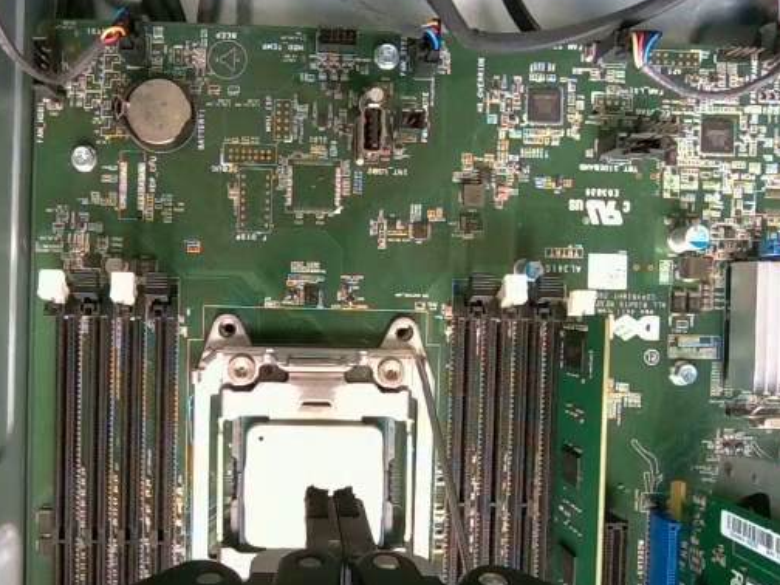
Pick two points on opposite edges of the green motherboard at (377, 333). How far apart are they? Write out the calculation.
True span ~ 22.6 cm
Edge pixels: (33, 321), (726, 346)
Span in pixels = sqrt((726 - 33)**2 + (346 - 321)**2) = 693 px
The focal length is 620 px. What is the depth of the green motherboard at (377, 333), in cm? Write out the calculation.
Depth = focal length * true span / span in pixels = 620 * 22.6 / 693 = 20.2 cm
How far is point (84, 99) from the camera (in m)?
0.194
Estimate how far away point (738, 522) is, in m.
0.168
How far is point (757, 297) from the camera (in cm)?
19.0
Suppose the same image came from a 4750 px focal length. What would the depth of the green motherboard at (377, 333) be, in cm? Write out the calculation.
Depth = focal length * true span / span in pixels = 4750 * 22.6 / 693 = 154.9 cm
